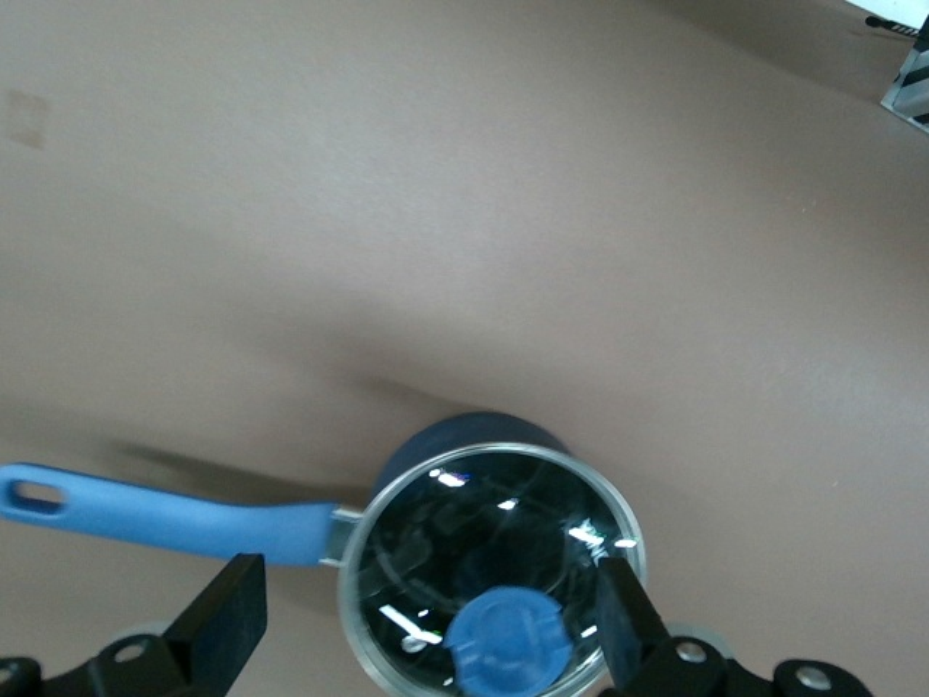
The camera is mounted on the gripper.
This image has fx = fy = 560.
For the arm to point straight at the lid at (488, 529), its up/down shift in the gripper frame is 5 cm down.
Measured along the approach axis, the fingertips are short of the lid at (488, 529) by 15 cm.
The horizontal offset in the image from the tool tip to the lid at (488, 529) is 2 cm right.
